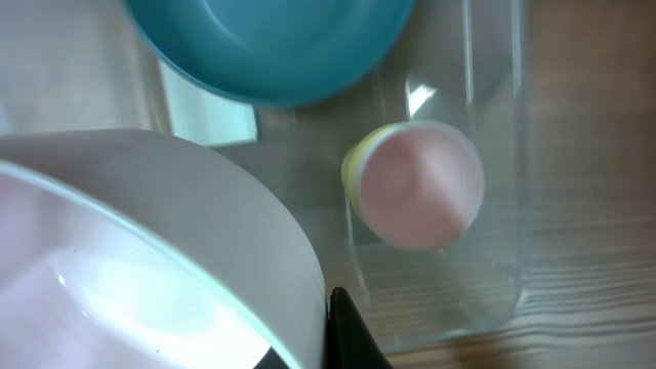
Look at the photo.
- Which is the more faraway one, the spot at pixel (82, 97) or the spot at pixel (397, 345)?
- the spot at pixel (397, 345)
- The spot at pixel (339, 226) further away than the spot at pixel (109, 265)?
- yes
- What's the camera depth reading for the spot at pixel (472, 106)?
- about 32.9 cm
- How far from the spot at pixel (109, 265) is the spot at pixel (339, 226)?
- about 21.8 cm
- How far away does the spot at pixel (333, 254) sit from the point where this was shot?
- about 33.0 cm
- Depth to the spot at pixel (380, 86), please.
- about 31.4 cm
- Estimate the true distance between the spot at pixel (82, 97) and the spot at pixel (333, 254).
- about 26.4 cm
